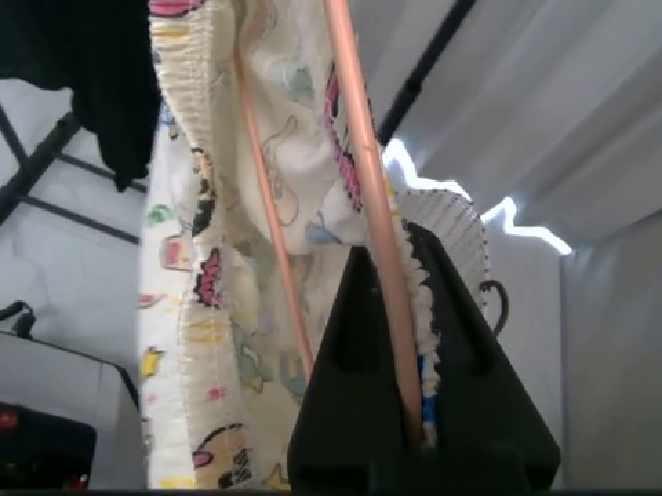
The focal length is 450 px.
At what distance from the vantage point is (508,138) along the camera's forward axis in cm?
122.8

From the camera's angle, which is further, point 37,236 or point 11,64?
point 37,236

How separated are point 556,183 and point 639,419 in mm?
681

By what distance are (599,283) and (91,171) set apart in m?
1.53

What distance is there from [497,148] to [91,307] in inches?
45.29

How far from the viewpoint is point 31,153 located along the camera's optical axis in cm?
117.7

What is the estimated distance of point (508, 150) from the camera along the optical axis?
1.26 meters

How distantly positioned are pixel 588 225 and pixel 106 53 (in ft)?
4.59

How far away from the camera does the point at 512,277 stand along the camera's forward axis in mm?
1450

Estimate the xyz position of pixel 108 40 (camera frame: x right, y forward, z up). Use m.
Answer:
(-0.294, 0.601, 0.275)

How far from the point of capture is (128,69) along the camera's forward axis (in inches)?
25.99

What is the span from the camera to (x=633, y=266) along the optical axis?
1.26 meters

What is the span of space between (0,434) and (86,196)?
2.074 ft

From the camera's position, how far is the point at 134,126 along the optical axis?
0.73m

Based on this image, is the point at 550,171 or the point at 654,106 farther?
the point at 550,171

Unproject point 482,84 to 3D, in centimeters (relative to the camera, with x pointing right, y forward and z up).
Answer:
(38.5, 111.4, 41.7)

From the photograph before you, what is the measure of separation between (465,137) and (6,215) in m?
1.21

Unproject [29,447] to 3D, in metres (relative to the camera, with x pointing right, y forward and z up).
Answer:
(-0.485, 0.734, -0.321)

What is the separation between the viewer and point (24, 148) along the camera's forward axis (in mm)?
1183

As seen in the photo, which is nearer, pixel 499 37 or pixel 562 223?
pixel 499 37

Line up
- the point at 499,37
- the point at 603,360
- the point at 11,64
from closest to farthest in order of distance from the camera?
the point at 11,64, the point at 499,37, the point at 603,360

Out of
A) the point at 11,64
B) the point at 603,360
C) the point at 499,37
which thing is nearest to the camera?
the point at 11,64

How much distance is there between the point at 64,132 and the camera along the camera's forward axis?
121.5 centimetres
